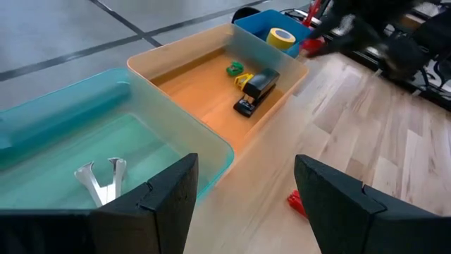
- claw alignment to the metal staple remover @ (103, 192): 13.7 cm left and 8.5 cm down
- the metal staple remover @ (103, 192) depth along approach from the jaw tips: 9.9 cm
- range to the small black oblong stapler @ (255, 89) from gripper tips: 26.2 cm
